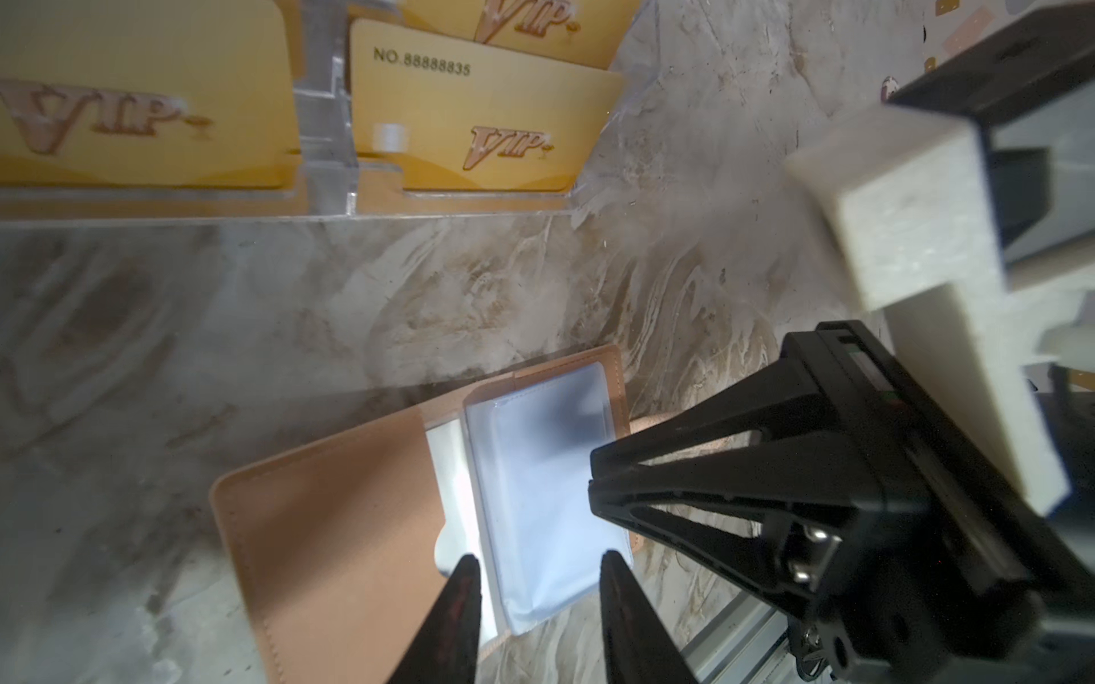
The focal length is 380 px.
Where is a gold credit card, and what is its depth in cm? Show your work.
Pixel: (485, 117)
Edges: (458, 189), (489, 46)
Apparent size = √((489 - 458)² + (189 - 46)²) = 146 px
True size ≈ 4.3 cm
Depth = focal length × true size / apparent size = 380 × 4.3 / 146 = 11.2 cm
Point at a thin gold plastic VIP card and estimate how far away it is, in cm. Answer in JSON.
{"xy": [146, 91], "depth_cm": 8.2}
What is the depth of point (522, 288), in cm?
16.7
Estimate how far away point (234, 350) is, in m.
0.117
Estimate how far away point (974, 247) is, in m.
0.067
